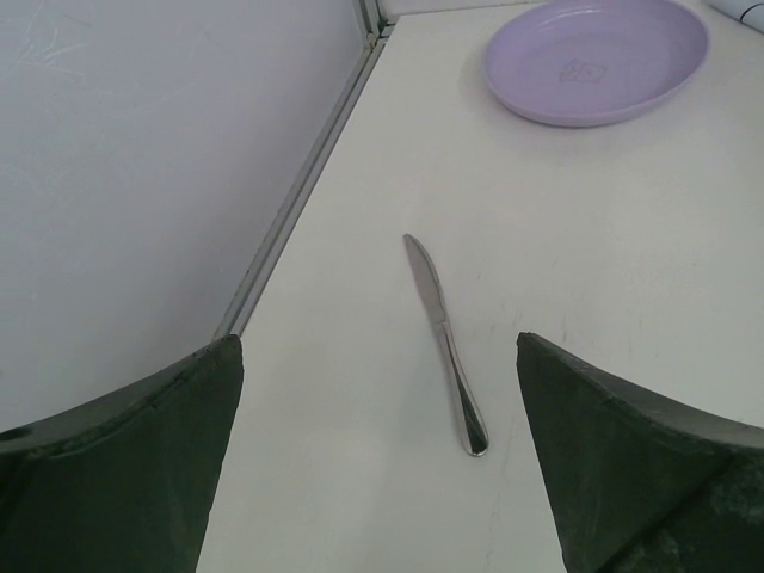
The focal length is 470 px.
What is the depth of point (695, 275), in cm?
31.4
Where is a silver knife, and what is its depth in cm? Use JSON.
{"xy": [473, 435], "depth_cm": 29.2}
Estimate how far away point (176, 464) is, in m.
0.102
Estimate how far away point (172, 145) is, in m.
0.380
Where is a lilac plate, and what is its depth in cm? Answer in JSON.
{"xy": [574, 62], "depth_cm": 46.4}
